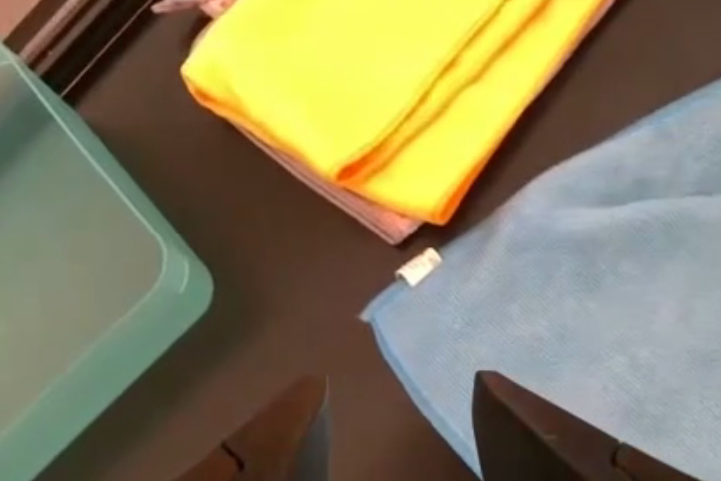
Measure the gap from the fingertips to the small white tag at (420, 267). Give it in metres. No need to be exact.
0.18
Looking at this frame, how far are the fingertips from the bright blue towel at (676, 288)? Give it in metres. No need to be exact.
0.21
After going 0.4 m forward, am I still short of the cloth at (379, 76)? Answer yes or no.
No
Determine whether the gripper is lined up with the cloth at (379, 76) to a tolerance of 0.033 m. Answer yes or no.
No
